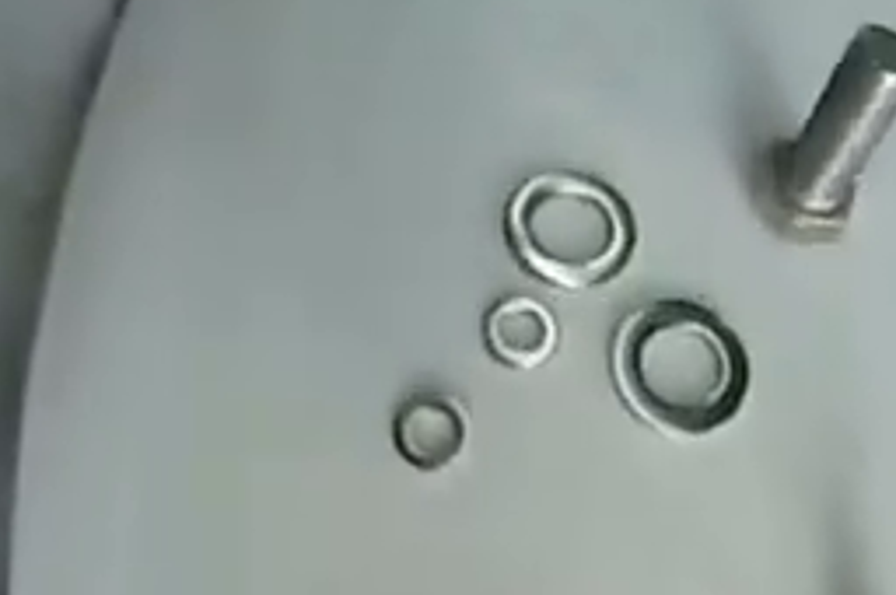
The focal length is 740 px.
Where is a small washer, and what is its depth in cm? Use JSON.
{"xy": [551, 187], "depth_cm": 20.1}
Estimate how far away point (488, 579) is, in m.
0.163
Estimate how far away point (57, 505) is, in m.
0.166
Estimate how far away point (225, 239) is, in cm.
19.5
